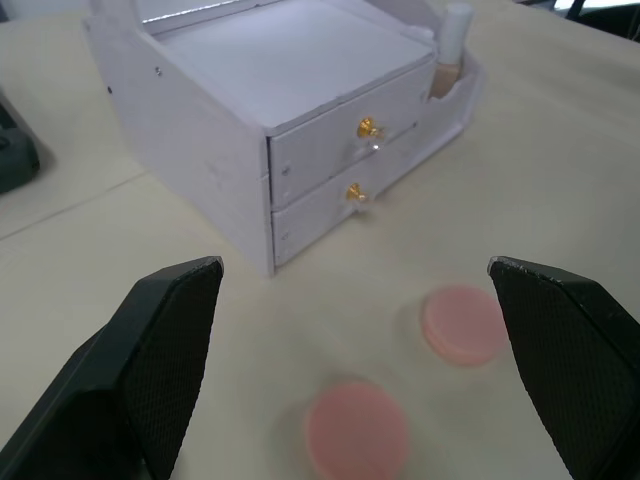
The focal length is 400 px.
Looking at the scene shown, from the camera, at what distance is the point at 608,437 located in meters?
0.06

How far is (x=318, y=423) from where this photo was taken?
20.7cm

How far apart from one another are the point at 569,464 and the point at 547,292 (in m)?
0.03

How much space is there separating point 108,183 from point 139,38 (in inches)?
5.91

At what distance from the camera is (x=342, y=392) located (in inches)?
8.60

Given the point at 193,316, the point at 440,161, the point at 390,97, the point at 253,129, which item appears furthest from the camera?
the point at 440,161

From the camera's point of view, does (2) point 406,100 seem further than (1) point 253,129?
Yes

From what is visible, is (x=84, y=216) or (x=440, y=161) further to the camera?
(x=440, y=161)

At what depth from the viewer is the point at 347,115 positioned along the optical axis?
0.23m

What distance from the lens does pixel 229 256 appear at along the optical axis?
11.39 inches

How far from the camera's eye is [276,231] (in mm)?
251

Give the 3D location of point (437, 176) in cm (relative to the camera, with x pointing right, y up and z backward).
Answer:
(10.9, 5.7, -37.1)

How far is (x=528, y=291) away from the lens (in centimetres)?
8.5

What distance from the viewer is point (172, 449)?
0.229ft

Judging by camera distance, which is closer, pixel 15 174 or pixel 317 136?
pixel 317 136

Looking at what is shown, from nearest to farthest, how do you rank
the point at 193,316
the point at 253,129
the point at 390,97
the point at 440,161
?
the point at 193,316
the point at 253,129
the point at 390,97
the point at 440,161

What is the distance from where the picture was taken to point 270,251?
25.9 cm

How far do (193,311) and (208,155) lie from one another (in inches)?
6.89

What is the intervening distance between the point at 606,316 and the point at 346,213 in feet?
0.81

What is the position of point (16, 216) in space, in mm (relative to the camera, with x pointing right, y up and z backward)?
(-241, 16, -306)

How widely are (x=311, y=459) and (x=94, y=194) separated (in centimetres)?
26.9

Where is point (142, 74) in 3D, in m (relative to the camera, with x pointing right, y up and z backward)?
(-0.112, 0.102, -0.244)

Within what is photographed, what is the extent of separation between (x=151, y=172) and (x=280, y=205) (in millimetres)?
161
